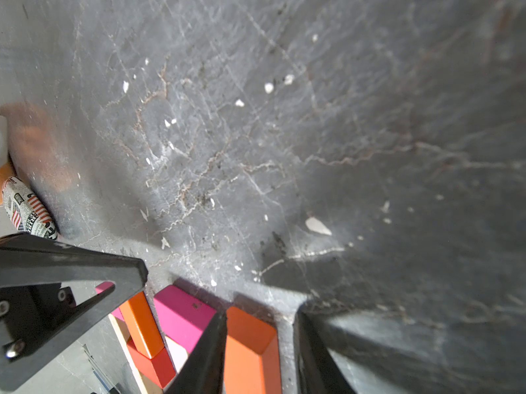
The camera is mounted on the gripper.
can u tell if the magenta rectangular wooden brick at column 185, row 315 is left or right of gripper
Reply in plain English. Horizontally, the magenta rectangular wooden brick at column 185, row 315 is offset from the gripper to the left.
Distance the end effector must still advance to draw level with the magenta rectangular wooden brick at column 185, row 315, in millimeters? A rough figure will do. Reply in plain English. The forward distance from the fingertips along the gripper's axis to the magenta rectangular wooden brick at column 185, row 315 is 26 millimeters.
Give the straight-line distance between the smooth orange brick at column 251, row 359 and the tool tip. Answer in millimeters. A rough figure will do. Reply in plain English. The gap from the gripper tips to the smooth orange brick at column 251, row 359 is around 20 millimeters.
